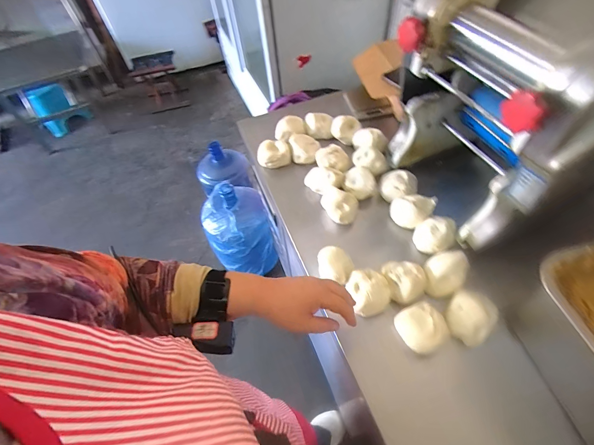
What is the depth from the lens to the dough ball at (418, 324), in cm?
48.4
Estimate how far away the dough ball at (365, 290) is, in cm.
51.5
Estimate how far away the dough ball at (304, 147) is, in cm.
73.1
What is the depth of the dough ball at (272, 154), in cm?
74.4
